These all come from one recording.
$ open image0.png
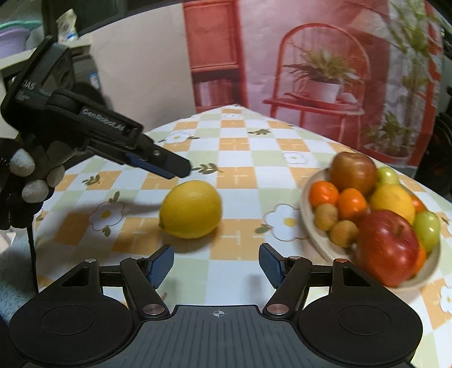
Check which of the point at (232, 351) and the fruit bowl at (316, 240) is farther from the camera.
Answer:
fruit bowl at (316, 240)
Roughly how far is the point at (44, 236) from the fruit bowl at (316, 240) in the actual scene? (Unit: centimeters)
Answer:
34.6
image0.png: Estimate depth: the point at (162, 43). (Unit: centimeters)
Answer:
88.5
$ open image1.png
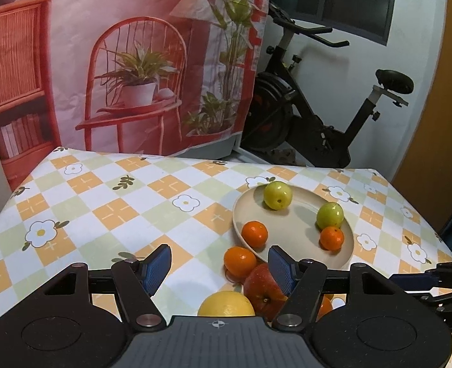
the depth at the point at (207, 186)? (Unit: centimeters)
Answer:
43.4
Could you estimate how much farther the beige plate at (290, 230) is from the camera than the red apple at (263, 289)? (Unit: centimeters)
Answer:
14.2
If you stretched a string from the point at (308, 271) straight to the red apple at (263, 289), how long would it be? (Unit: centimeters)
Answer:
14.3
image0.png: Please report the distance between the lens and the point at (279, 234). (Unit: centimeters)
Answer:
21.3
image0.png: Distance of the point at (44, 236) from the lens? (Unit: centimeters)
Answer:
22.9
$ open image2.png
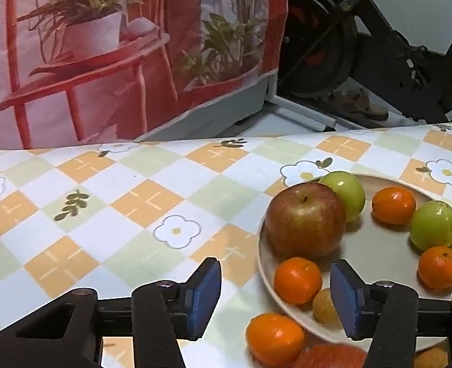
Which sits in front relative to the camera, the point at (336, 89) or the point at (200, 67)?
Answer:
point at (200, 67)
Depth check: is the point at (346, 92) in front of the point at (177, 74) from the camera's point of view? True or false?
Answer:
False.
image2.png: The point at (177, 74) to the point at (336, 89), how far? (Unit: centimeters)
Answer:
73.2
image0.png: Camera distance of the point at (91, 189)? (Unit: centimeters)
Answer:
30.9
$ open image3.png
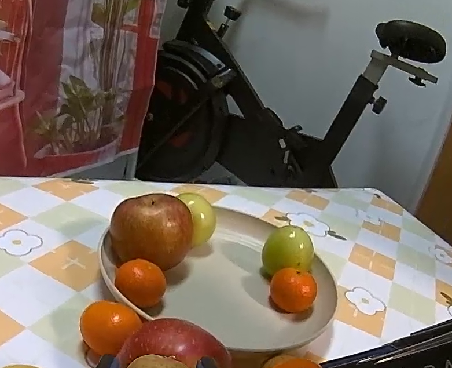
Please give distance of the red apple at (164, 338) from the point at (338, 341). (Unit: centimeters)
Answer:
17.8
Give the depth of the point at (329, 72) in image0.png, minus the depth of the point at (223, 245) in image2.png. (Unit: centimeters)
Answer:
29.5
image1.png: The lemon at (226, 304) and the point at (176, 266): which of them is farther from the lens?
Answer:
point at (176, 266)
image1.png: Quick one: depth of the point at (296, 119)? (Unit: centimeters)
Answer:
131.0
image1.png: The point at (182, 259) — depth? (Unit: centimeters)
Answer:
29.1
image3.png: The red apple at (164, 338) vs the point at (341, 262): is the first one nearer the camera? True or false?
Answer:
True.
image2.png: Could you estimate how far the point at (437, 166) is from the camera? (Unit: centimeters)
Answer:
42.2
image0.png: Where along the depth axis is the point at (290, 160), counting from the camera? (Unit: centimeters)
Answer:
32.7
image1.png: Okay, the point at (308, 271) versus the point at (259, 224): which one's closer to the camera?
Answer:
point at (308, 271)
